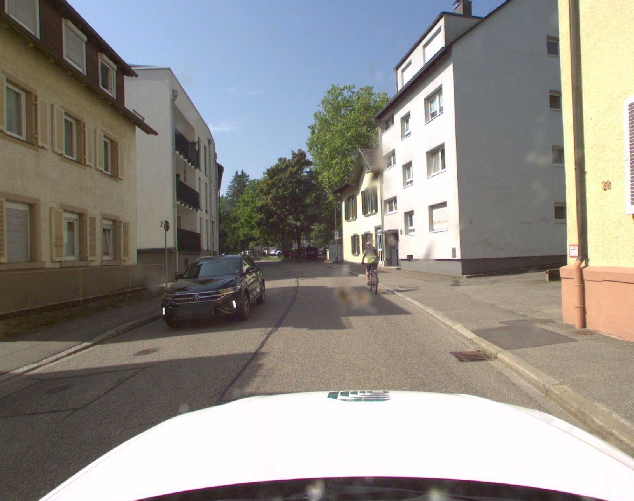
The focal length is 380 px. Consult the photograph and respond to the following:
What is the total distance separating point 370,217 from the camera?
2782 centimetres

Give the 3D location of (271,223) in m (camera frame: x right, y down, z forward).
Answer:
(-5.33, -3.24, 47.38)

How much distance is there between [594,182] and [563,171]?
2.59 feet

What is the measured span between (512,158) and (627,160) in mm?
13865

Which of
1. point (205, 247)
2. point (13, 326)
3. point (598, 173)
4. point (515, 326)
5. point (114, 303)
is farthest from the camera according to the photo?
point (205, 247)

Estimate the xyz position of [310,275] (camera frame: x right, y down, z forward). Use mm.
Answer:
(-226, 1470, 22501)

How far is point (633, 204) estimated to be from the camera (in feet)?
15.0

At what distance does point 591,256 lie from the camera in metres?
5.55

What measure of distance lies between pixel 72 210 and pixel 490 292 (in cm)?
1280

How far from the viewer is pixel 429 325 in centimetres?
714

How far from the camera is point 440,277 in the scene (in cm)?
1645

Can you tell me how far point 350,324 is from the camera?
7.54 metres

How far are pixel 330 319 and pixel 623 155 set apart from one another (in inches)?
232

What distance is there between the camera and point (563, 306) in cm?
619

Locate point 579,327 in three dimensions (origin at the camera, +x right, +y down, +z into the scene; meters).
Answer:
(4.19, 1.21, 5.62)

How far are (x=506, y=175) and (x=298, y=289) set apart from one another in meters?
11.1

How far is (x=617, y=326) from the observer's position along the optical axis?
491 cm

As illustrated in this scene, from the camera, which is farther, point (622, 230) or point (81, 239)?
point (81, 239)

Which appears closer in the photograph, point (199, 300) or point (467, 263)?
point (199, 300)

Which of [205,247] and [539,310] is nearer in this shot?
[539,310]

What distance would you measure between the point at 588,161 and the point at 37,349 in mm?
9866

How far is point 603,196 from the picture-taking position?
5.24m

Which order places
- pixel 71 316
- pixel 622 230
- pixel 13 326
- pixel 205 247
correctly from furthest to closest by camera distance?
1. pixel 205 247
2. pixel 71 316
3. pixel 13 326
4. pixel 622 230
